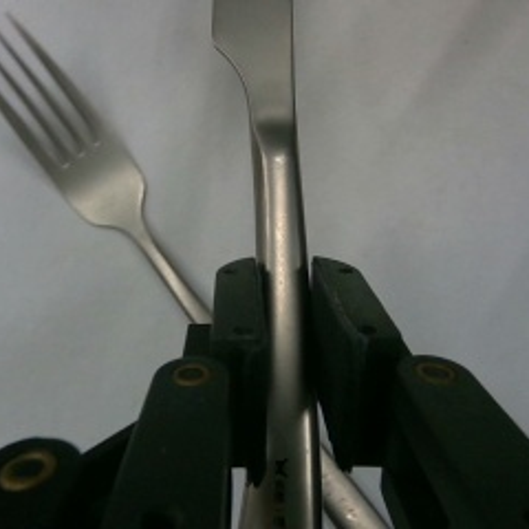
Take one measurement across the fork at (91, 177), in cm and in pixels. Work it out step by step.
True size: about 2.4 cm
Edge pixels: (65, 198), (126, 151)
Apparent size = sqrt((126 - 65)^2 + (198 - 151)^2) = 77 px
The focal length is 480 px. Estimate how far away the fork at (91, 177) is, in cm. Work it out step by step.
Depth = focal length * true size / apparent size = 480 * 2.4 / 77 = 15.0 cm
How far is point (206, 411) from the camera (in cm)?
6.0
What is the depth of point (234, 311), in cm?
8.0
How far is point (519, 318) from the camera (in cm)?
15.2
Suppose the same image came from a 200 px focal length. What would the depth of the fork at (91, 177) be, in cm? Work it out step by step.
Depth = focal length * true size / apparent size = 200 * 2.4 / 77 = 6.2 cm
